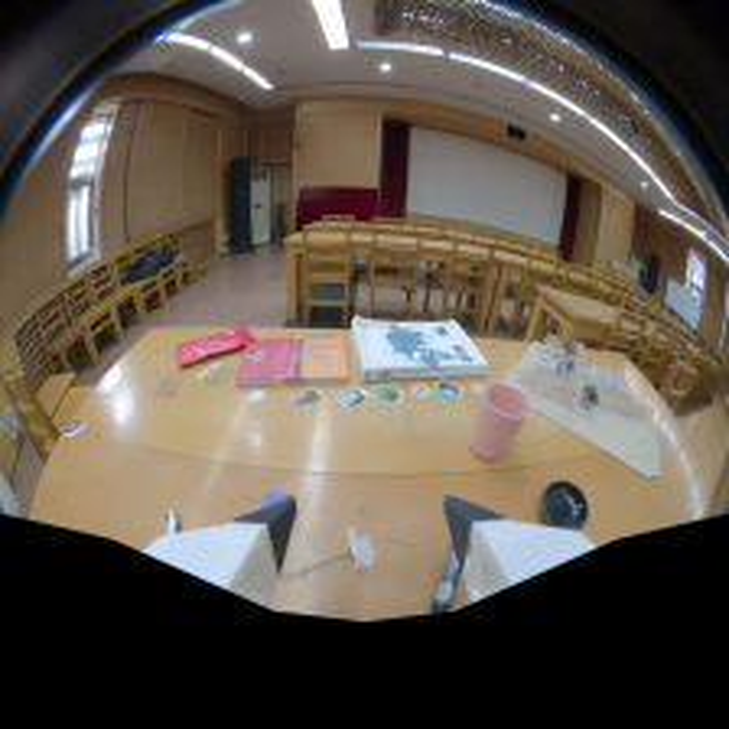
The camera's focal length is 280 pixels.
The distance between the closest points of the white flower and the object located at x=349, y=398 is 24 centimeters.
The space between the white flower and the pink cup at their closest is 21 centimeters.
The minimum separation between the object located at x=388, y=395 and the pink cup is 15 centimeters.
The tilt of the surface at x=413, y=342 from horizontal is 1 degree.
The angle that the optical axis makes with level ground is 34 degrees.
